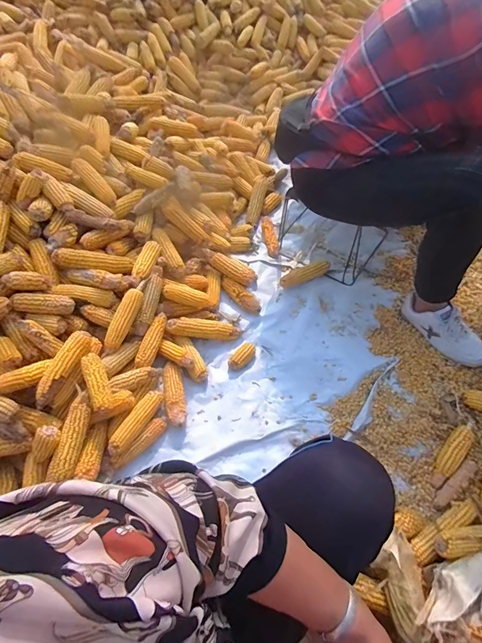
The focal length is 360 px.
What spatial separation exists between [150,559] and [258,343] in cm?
85.8

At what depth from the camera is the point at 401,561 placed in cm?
71.0

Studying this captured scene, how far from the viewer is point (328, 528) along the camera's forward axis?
1.453 feet

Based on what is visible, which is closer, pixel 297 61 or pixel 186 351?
pixel 186 351

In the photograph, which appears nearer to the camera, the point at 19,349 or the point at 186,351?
the point at 19,349

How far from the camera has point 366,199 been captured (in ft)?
2.835

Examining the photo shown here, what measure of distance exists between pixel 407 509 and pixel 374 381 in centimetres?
30.9

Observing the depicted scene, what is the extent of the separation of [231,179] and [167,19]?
3.334 ft

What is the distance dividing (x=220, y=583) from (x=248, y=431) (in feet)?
2.062

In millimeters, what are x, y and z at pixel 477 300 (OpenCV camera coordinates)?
(658, -58, 1014)

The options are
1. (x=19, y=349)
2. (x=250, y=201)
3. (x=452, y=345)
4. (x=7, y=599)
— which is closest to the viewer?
(x=7, y=599)

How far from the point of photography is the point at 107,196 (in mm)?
1086

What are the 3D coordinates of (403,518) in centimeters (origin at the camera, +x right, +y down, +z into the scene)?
(35.5, 43.0, 79.6)

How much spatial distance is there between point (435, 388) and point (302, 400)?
0.340 m

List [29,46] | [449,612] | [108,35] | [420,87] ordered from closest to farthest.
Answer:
[449,612], [420,87], [29,46], [108,35]

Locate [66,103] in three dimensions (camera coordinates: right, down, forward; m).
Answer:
(-0.588, -0.735, 1.229)

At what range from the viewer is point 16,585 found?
0.155m

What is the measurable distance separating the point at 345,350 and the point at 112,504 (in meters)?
0.888

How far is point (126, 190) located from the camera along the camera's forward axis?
112.4 centimetres

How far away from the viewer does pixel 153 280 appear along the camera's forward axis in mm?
1017

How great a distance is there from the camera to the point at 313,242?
1318 millimetres

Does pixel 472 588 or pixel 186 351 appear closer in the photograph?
pixel 472 588

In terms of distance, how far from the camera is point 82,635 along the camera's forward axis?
179 millimetres
